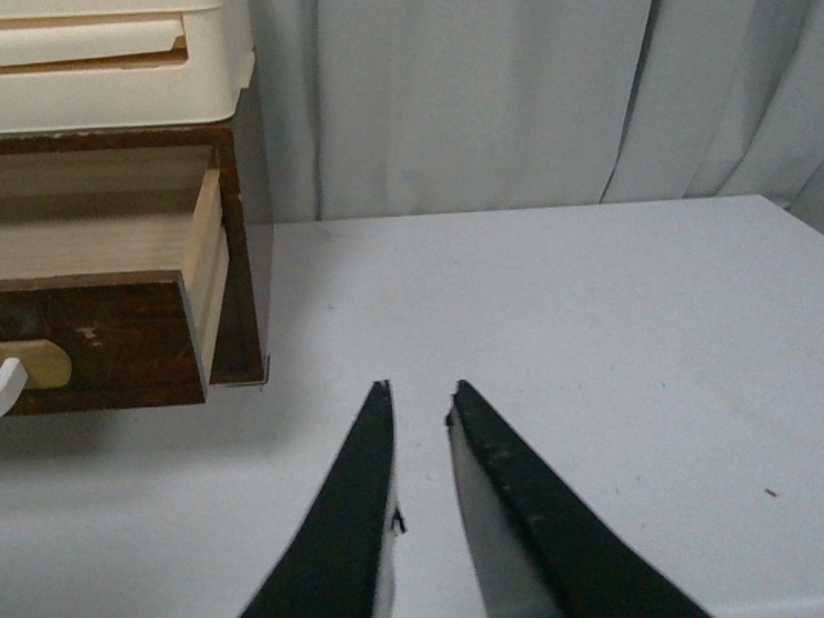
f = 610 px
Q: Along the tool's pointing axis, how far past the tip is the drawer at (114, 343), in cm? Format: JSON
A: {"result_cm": 15.1}
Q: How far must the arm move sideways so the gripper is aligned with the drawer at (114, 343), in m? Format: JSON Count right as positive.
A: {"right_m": -0.116}
